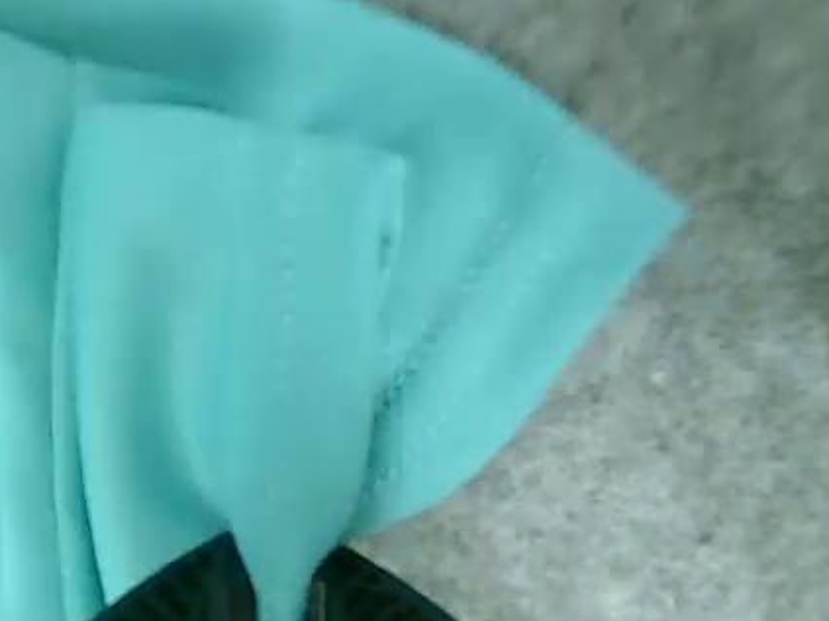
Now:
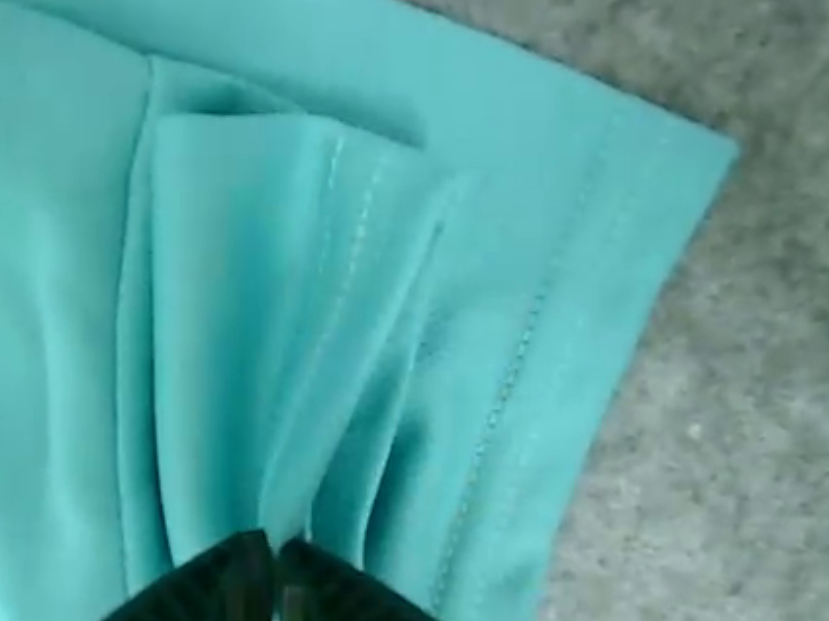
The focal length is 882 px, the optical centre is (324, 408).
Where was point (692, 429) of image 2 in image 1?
[656, 376]
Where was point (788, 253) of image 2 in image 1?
[752, 186]
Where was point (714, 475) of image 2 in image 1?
[680, 422]
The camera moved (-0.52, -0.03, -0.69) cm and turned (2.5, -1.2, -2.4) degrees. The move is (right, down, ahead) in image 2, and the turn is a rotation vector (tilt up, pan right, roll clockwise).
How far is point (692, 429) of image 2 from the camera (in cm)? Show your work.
Match in image 1: (656, 376)
Lens distortion: small
Without the rotation = (656, 376) rotated by (-2.5, 1.2, 2.4) degrees = (677, 429)
Parallax in x = 677 - 692 = -15 px
Pixels from centre = 677 - 324 = 353 px
Depth = (focal length · move right - pixels from centre · move ahead) / parallax = (882 · (-0.52) - 353 · (-0.69)) / (-15) = (-458.64 - (-243.57)) / (-15) = -215.07 / (-15) = 14.3 cm
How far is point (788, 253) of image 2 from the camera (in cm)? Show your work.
Match in image 1: (752, 186)
Lens distortion: small
Without the rotation = (752, 186) rotated by (-2.5, 1.2, 2.4) degrees = (779, 243)
Parallax in y = 243 - 253 = -10 px
Pixels from centre = 243 - 408 = -165 px
Depth = (focal length · move down - pixels from centre · move ahead) / parallax = (882 · (-0.03) - (-165) · (-0.69)) / (-10) = (-26.46 - 113.85) / (-10) = -140.31 / (-10) = 14.0 cm
